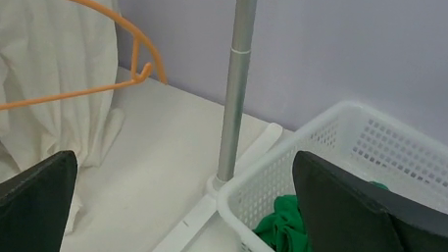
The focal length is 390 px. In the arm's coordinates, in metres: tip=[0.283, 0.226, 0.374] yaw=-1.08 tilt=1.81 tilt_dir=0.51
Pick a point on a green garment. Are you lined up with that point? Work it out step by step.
Green garment: at (280, 229)
Going straight down, the gripper lands: below the image
Offset right in the image ≈ 0.117 m
Offset up in the image ≈ 0.155 m
Image right, in the arm's axes = (cos(yaw), sin(yaw)) = (cos(-1.08), sin(-1.08)) = (0.471, -0.882)
Image up, in the arm's axes = (-sin(yaw), cos(yaw)) = (0.882, 0.471)
Move = offset right · image right + offset up · image up = 0.117 · (0.471, -0.882) + 0.155 · (0.882, 0.471) = (0.192, -0.030) m
Goal = tip + move = (0.283, 0.226) + (0.192, -0.030) = (0.475, 0.196) m
Length of the move = √(0.192² + (-0.030)²) = 0.194 m
Lined up (within 0.02 m)? 0.194 ≥ 0.02, so no
